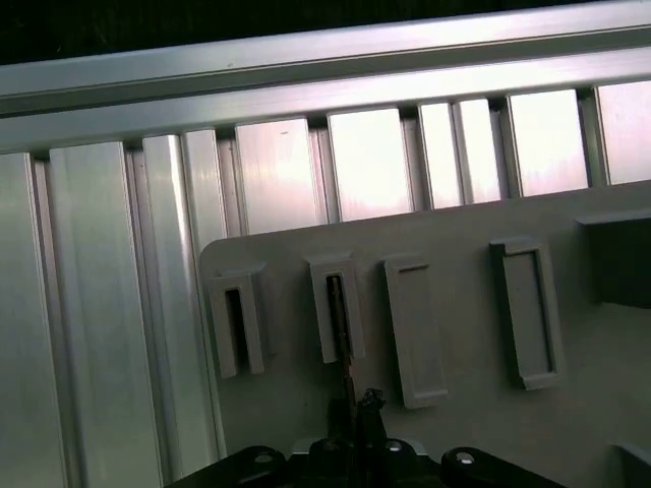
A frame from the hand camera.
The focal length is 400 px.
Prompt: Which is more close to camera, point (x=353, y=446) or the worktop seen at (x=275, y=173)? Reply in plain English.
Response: When point (x=353, y=446) and the worktop seen at (x=275, y=173) are compared by distance to the camera, the closer is point (x=353, y=446).

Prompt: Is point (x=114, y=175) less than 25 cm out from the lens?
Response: yes

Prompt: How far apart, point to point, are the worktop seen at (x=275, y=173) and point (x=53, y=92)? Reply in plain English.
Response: In the real scene, the worktop seen at (x=275, y=173) and point (x=53, y=92) are separated by 10.0 cm, point to point.

